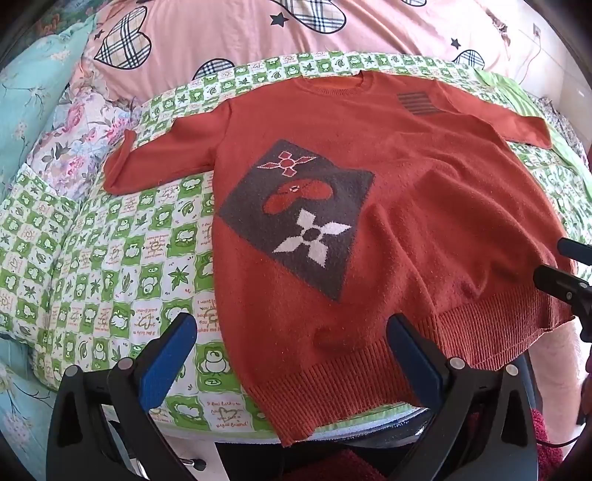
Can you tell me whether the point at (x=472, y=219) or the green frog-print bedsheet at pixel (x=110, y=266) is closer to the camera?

The point at (x=472, y=219)

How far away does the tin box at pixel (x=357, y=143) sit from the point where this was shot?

Not in frame

